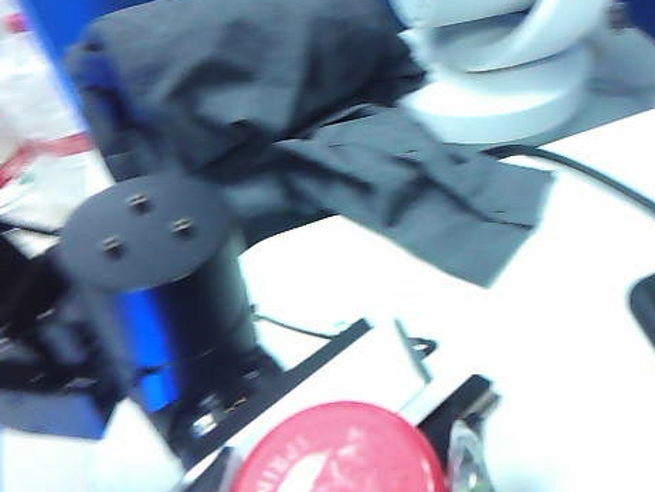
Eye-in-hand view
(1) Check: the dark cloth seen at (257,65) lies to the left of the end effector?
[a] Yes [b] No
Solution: a
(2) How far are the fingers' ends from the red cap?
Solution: 4 millimetres
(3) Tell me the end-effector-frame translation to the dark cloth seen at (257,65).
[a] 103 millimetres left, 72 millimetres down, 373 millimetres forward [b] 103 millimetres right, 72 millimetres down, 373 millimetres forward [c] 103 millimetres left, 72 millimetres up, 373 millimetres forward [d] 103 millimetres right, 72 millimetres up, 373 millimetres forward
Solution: a
